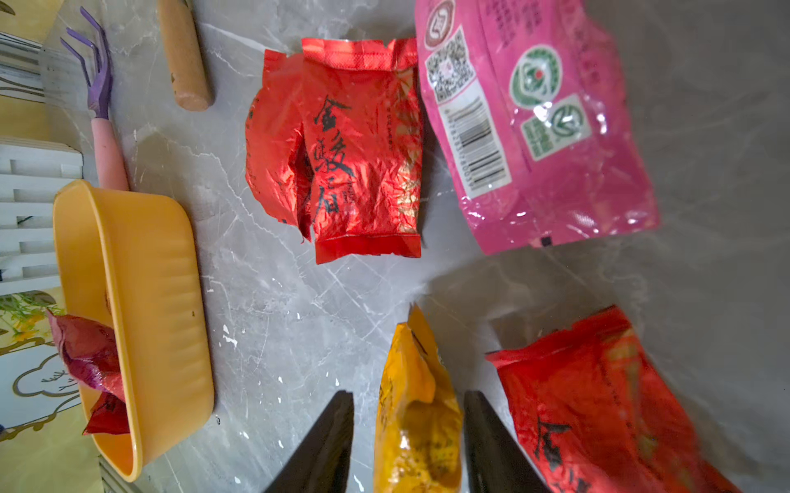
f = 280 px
<question>find the forward offset of the pink tea bag at (522,83) from the fingertips along the gripper's pointing direction
[A] 2.9 cm
[B] 1.4 cm</question>
<answer>A</answer>
<question>What vertical correction in the tool frame aligns the tool tip with the pink tea bag at (522,83)?
[A] up: 9.2 cm
[B] down: 9.2 cm</question>
<answer>A</answer>
<question>Do I correct left or right to get aligned with the pink tea bag at (522,83)?
[A] left
[B] right</question>
<answer>B</answer>
<question>Measure the gap from the fingertips to the yellow tea bag at (418,423).</question>
<answer>0.8 cm</answer>
